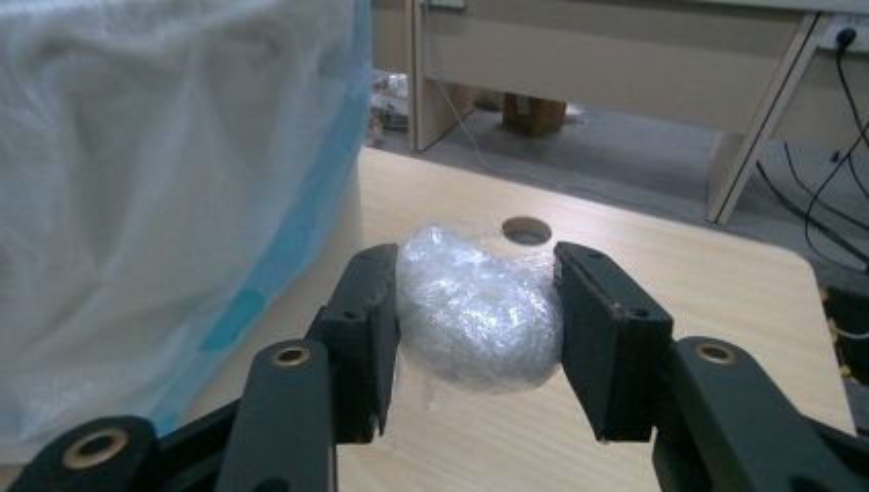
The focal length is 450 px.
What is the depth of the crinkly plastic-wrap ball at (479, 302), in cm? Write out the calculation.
Actual size ≈ 3.0 cm
Endpoints: (459, 385), (491, 255)
Size in pixels = sqrt((491 - 459)^2 + (385 - 255)^2) = 134 px
Depth = focal length * actual size / size in pixels = 450 * 3.0 / 134 = 10.1 cm
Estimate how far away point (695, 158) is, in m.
1.754
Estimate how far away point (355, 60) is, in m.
0.172
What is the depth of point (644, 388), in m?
0.075
